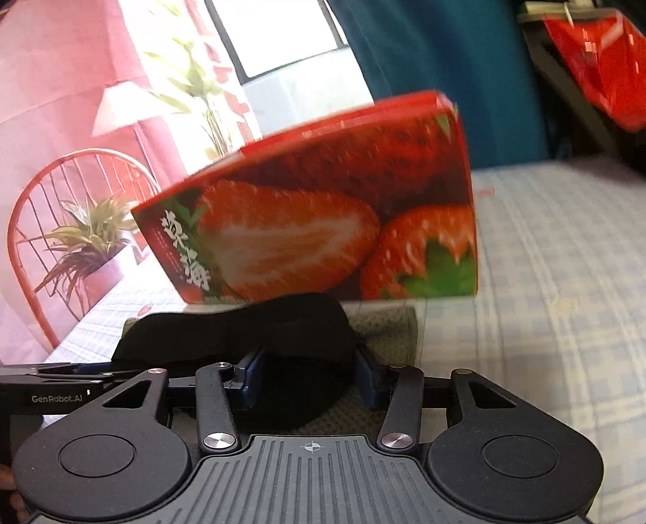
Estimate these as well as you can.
**Question:** The spot at (142,55) — depth (cm)? Reply in plain English.
**Answer:** Looking through the camera, the spot at (142,55) is about 53.9 cm away.

**Question:** What's the length of the vector from the spot at (344,139) to the spot at (262,57) (cm)? Reply in plain English.
**Answer:** In the real scene, the spot at (344,139) and the spot at (262,57) are separated by 212.0 cm, point to point.

**Question:** Quick one: the spot at (344,139) nearer the lens than the spot at (185,186)?
**Answer:** yes

**Question:** please estimate depth for the spot at (306,73)
Answer in cm. Reply in plain English.
**Answer:** The spot at (306,73) is at a depth of 161.9 cm.

**Question:** camera to the spot at (262,57) distance pls
Answer in cm. Reply in plain English.
**Answer:** The z-distance from the camera to the spot at (262,57) is 164.4 cm.

**Question:** Tell me the distance from the camera to the spot at (167,260). Answer in cm. Reply in plain English.
**Answer:** The distance from the camera to the spot at (167,260) is 29.1 cm.

